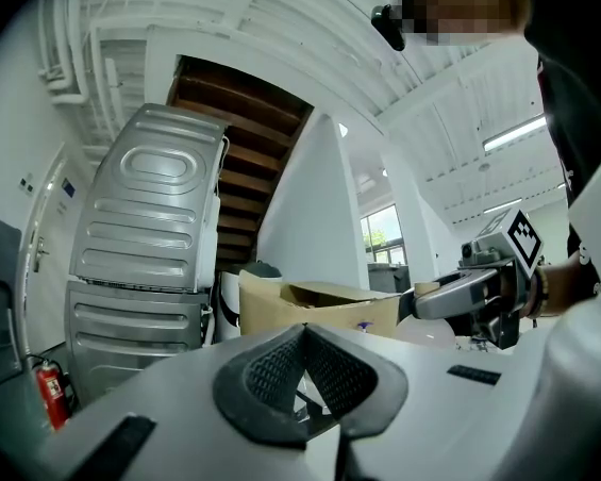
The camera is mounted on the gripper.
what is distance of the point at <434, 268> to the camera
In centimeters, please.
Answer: I'd estimate 116 centimeters.
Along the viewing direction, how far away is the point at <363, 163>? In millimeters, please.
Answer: I'd say 2647 millimeters.
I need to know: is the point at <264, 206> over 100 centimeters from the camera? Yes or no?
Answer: Yes.
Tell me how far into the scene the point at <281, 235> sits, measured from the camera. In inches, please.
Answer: The depth is 70 inches.
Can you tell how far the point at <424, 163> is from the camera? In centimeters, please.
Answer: 210 centimeters or so.
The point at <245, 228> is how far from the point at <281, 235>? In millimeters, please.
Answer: I get 515 millimeters.
